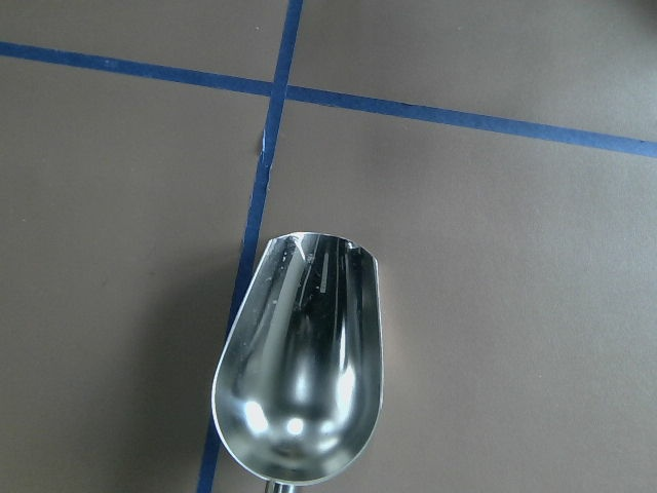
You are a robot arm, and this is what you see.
Give a pixel on a polished metal scoop, and its distance along the optical axis in inches. Write 'can't see it' for anything that's not in the picture.
(300, 371), 11.4 inches
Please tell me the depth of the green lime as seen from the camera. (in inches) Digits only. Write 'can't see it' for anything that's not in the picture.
can't see it
